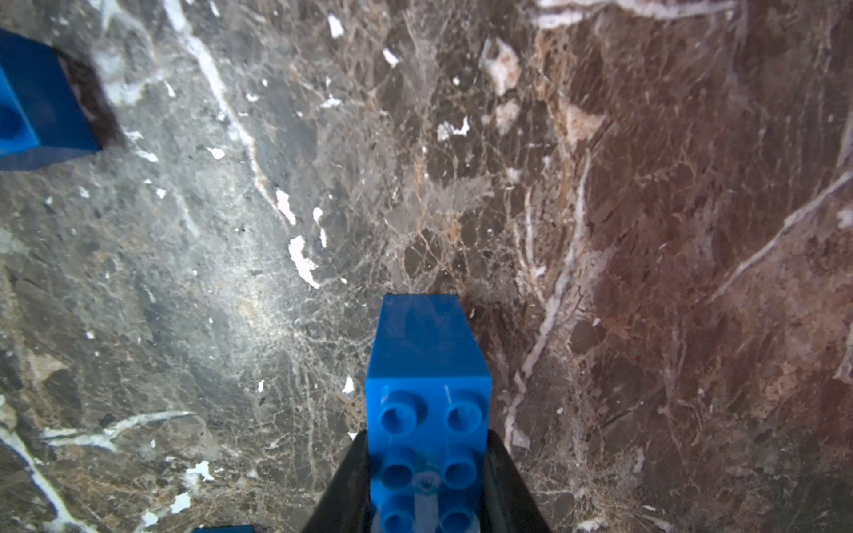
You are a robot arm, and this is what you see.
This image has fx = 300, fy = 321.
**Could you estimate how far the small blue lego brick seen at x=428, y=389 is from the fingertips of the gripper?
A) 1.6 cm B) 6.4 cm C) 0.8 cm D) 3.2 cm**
D

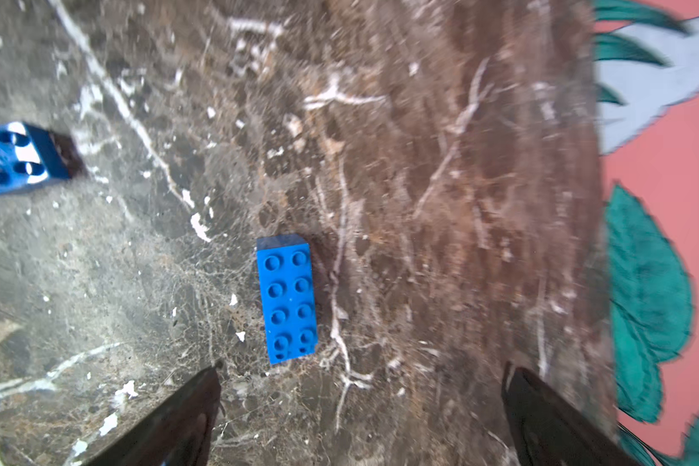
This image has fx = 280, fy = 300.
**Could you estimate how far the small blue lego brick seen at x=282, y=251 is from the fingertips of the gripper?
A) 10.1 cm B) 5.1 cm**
A

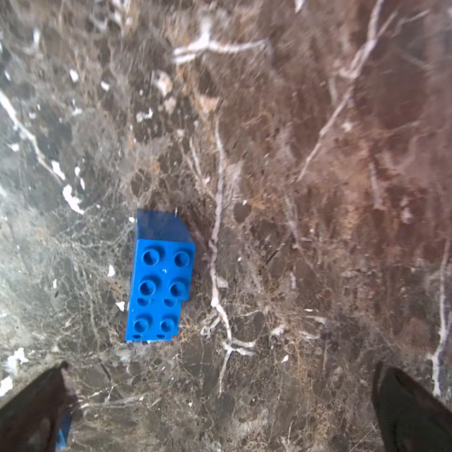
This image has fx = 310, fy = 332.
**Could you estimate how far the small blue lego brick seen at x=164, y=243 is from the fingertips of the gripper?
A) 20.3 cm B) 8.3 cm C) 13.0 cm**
B

